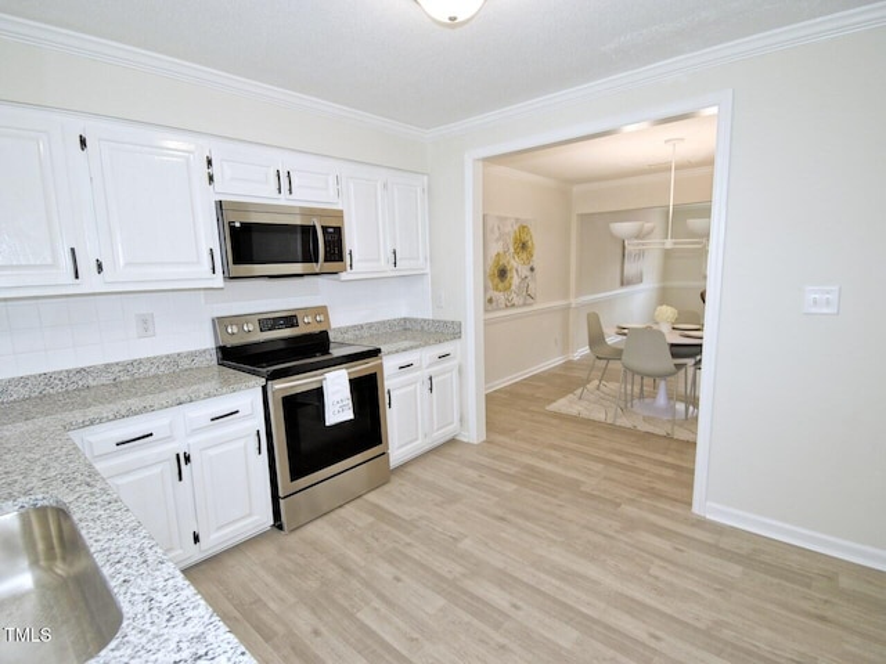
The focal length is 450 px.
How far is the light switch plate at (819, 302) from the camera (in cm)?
212.9
